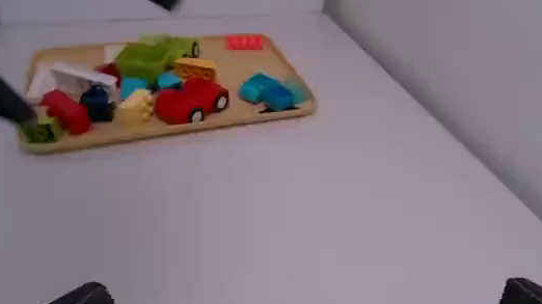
**Question:** In the image, going from the wooden tray located at column 237, row 65 to the red block located at column 73, row 115, is the direction up or down?
**Answer:** Down.

**Question:** From the red car located at column 202, row 98 to the wooden tray located at column 237, row 65: what is the 3D move in camera-relative left/right, up/down and forward/back? A rough figure will do.
**Answer:** Right by 1 inch, up by 3 inches, forward by 5 inches.

**Question:** If the robot picked up the red block located at column 73, row 115, would it need to carry it left or right to reach the wooden tray located at column 237, row 65?
**Answer:** Right.

